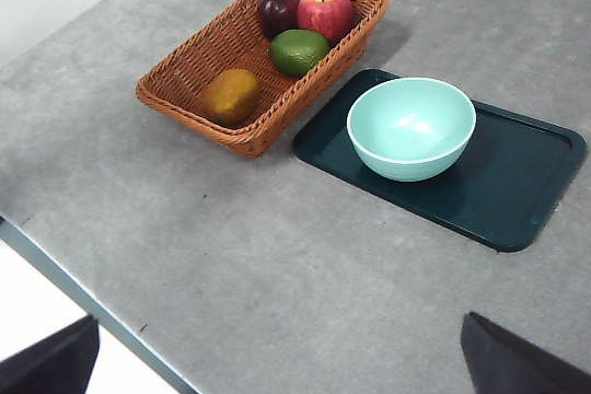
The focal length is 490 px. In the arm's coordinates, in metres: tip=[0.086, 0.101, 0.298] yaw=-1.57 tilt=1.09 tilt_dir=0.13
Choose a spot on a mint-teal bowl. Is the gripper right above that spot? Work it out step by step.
Mint-teal bowl: pixel (410, 128)
Going straight down, the gripper lands: below the image
Gap right in the image: about 0.083 m
Gap up in the image: about 0.357 m
Image right, in the arm's axes = (cos(yaw), sin(yaw)) = (cos(-1.57), sin(-1.57)) = (0.001, -1.000)
Image up, in the arm's axes = (-sin(yaw), cos(yaw)) = (1.000, 0.001)
Move = gap right * image right + gap up * image up = 0.083 * (0.001, -1.000) + 0.357 * (1.000, 0.001) = (0.357, -0.083) m
Goal = tip + move = (0.086, 0.101) + (0.357, -0.083) = (0.443, 0.018) m
Length of the move = sqrt(0.357^2 + (-0.083)^2) = 0.367 m
Lined up (within 0.02 m)? 0.367 >= 0.02, so no
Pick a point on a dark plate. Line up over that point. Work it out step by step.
Dark plate: pixel (523, 184)
Going straight down, the gripper lands: below the image
Gap right in the image: about 0.173 m
Gap up in the image: about 0.271 m
Image right, in the arm's axes = (cos(yaw), sin(yaw)) = (cos(-1.57), sin(-1.57)) = (0.001, -1.000)
Image up, in the arm's axes = (-sin(yaw), cos(yaw)) = (1.000, 0.001)
Move = gap right * image right + gap up * image up = 0.173 * (0.001, -1.000) + 0.271 * (1.000, 0.001) = (0.271, -0.173) m
Goal = tip + move = (0.086, 0.101) + (0.271, -0.173) = (0.357, -0.072) m
Length of the move = sqrt(0.271^2 + (-0.173)^2) = 0.322 m
Lined up before the move (within 0.02 m)? 0.322 >= 0.02, so no
